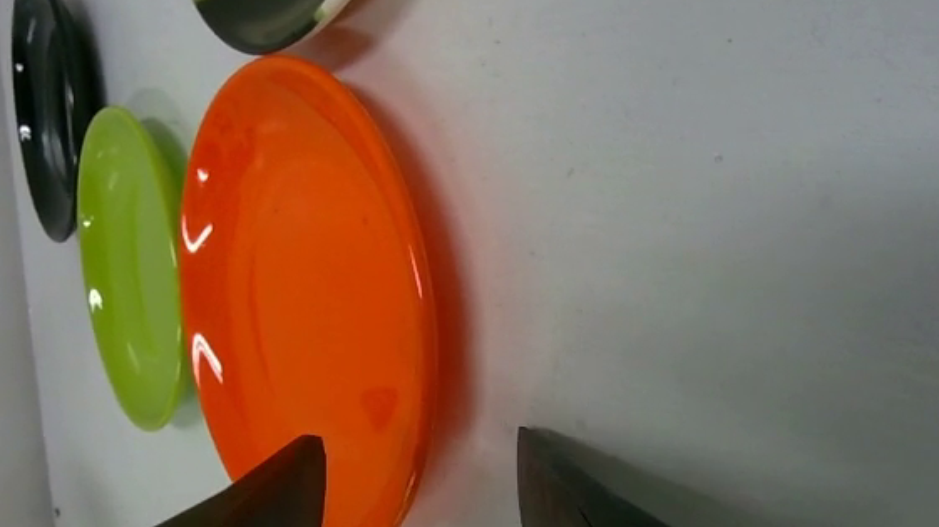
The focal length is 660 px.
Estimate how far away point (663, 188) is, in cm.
11.6
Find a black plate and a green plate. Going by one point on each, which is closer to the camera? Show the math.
Black plate: pixel (57, 76), depth ≈ 36.1 cm
Green plate: pixel (128, 188), depth ≈ 31.7 cm
Compare the depths: 31.7 < 36.1
Closer: green plate
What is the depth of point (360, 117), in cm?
15.5
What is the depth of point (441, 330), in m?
0.168
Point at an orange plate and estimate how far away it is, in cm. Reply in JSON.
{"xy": [305, 280], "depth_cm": 20.9}
